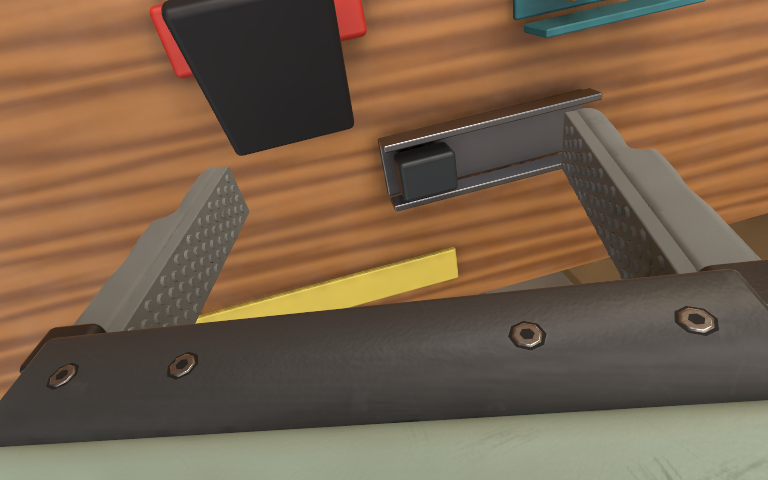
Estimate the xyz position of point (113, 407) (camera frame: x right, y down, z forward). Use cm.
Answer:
(-3.9, 2.4, 6.3)

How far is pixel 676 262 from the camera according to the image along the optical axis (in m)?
0.08

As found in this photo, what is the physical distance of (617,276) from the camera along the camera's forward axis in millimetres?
1392

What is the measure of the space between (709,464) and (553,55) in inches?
20.14

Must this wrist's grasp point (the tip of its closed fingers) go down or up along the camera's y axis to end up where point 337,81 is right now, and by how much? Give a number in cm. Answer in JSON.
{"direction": "up", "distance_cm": 10.1}

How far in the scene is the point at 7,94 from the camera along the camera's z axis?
1.289 feet

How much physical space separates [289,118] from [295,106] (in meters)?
0.01

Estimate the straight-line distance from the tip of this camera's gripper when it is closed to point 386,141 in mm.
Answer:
314

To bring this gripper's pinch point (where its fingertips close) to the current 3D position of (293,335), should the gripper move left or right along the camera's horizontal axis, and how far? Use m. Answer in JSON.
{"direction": "left", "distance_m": 0.017}

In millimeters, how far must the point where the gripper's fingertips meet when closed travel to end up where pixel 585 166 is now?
60

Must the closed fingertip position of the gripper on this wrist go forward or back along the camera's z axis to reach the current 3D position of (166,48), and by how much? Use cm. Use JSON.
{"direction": "forward", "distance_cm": 23.3}

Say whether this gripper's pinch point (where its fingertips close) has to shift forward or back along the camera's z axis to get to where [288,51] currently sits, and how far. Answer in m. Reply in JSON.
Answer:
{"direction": "forward", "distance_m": 0.167}

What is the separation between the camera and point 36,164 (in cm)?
42.7

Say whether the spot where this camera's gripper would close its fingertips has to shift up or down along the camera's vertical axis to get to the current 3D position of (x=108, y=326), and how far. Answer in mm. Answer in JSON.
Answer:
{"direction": "down", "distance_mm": 44}

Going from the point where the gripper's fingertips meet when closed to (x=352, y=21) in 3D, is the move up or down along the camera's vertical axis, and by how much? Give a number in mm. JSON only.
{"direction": "up", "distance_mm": 174}

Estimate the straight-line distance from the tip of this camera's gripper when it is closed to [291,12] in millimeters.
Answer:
201

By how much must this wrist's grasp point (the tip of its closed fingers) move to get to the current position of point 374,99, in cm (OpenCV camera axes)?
(-1.3, -12.2, 31.2)

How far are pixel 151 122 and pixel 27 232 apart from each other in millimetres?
182

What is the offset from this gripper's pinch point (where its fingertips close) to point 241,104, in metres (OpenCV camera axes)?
(-0.114, -0.081, 0.195)

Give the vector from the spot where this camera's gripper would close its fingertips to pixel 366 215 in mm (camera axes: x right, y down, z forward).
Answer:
(-24, -4, 381)
